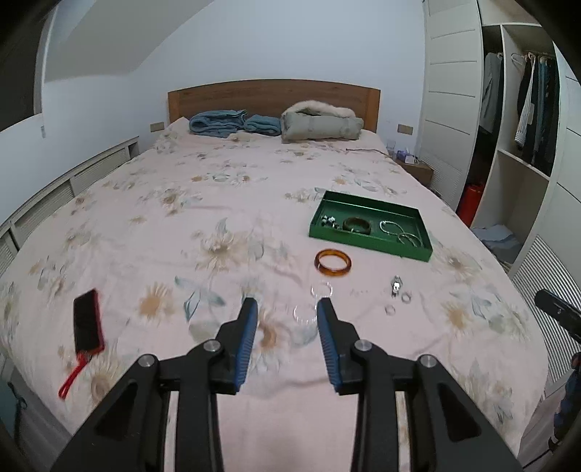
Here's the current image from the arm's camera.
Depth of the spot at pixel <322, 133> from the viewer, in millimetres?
Maybe 1302 millimetres.
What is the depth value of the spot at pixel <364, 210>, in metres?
Estimated at 0.643 metres.
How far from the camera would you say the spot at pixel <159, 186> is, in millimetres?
Its depth is about 789 millimetres.
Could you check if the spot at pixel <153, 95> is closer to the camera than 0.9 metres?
no
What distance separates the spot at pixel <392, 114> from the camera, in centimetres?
Close to 161.7 centimetres.
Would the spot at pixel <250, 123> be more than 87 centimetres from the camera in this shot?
yes
